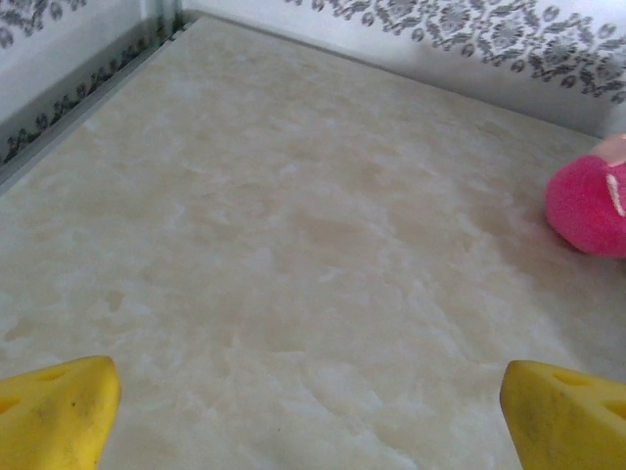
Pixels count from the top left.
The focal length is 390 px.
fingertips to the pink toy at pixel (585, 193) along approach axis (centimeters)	20.7
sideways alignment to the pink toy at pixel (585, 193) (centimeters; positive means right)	20.9
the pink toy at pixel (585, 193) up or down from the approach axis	down
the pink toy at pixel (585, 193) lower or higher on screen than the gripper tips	higher
